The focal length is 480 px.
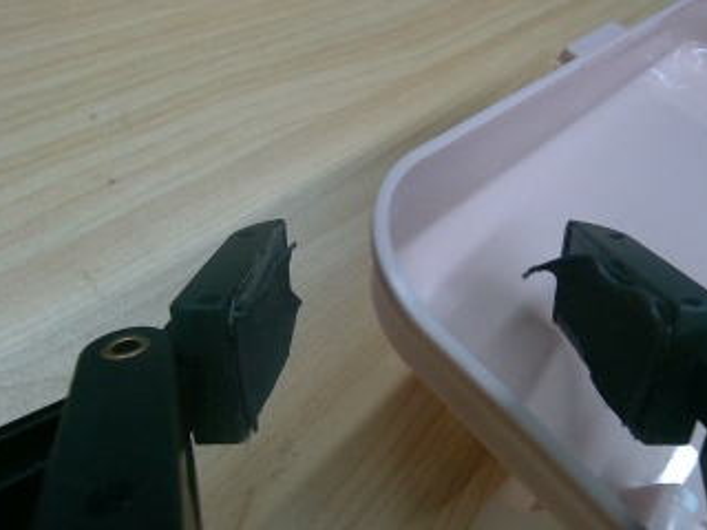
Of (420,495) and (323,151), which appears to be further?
(323,151)

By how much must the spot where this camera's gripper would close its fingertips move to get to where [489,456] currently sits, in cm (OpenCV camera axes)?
(3.3, 6.4, 6.4)

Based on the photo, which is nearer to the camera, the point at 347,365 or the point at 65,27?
the point at 347,365

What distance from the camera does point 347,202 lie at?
0.21m

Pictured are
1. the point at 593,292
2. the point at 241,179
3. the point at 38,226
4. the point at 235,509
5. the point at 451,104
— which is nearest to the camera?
the point at 593,292

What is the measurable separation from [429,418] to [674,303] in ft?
0.39

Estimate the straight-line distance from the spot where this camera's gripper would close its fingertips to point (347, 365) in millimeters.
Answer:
73

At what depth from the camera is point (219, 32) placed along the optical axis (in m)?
0.23

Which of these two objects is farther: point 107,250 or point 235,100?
point 235,100

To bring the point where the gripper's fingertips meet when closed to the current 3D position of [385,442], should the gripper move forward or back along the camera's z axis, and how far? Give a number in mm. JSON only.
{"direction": "forward", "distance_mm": 56}

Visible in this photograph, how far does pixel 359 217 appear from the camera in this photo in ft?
0.68

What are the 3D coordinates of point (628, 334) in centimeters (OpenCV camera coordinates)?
(4.8, 1.2, 8.0)

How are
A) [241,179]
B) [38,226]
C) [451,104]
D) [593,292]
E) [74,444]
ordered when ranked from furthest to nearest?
[451,104] → [241,179] → [38,226] → [593,292] → [74,444]

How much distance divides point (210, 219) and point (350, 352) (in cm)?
7.3

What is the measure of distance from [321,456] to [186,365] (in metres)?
0.10

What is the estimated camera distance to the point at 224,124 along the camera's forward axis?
0.21 meters

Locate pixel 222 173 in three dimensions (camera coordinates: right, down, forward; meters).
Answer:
(-0.052, -0.037, 0.197)

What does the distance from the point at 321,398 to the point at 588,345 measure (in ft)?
0.33

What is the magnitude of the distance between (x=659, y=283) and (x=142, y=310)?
15.1 cm

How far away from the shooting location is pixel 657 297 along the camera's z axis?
74 mm

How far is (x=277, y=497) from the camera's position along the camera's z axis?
0.498ft

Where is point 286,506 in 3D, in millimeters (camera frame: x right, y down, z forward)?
(-21, 76, 151)

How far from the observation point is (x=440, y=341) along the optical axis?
85 millimetres

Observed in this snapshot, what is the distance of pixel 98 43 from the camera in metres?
0.21

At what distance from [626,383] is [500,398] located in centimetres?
2.3

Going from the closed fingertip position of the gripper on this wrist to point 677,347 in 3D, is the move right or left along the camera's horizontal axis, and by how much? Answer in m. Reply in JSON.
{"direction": "right", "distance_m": 0.032}

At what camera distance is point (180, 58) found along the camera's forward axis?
0.21m
